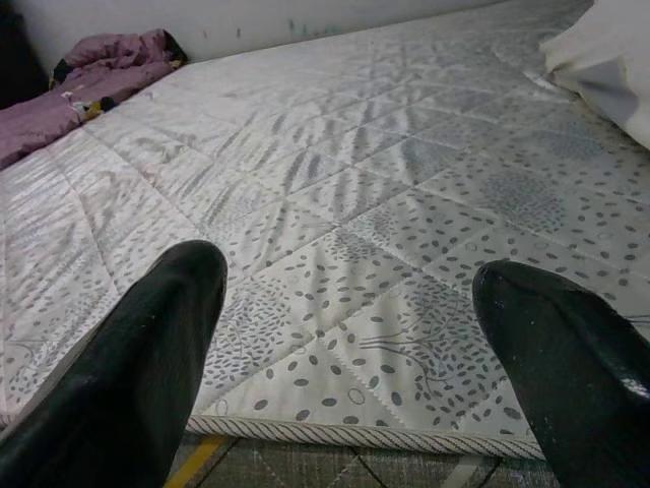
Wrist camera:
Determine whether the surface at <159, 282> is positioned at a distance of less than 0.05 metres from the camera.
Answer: nope
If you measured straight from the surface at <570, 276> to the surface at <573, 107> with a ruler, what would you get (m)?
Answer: 0.330 metres
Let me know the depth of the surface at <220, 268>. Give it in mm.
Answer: 102 millimetres
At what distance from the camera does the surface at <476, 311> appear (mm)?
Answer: 104 millimetres
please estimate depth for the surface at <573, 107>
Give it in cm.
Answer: 51.3 centimetres
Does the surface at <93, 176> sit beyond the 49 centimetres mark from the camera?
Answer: yep
